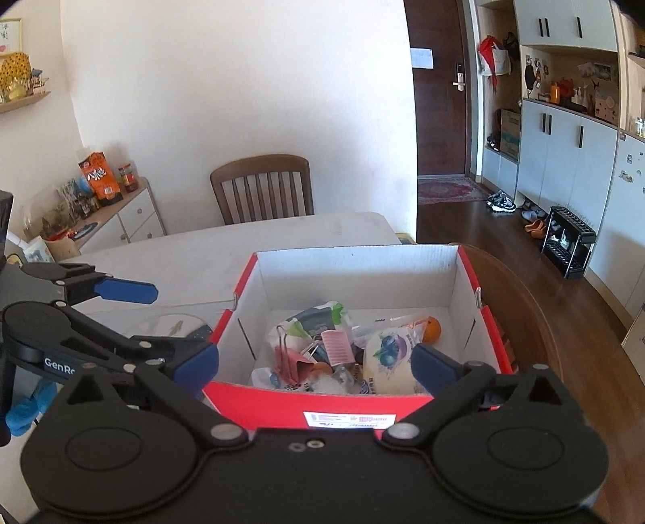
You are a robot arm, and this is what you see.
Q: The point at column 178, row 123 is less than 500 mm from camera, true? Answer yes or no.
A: no
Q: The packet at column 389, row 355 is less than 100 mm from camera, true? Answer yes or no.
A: no
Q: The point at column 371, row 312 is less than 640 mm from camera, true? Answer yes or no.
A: yes
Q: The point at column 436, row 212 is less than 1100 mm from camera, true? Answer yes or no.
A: no
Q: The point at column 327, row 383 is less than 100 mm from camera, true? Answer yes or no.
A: no
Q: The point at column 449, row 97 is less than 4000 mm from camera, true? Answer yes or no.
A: yes
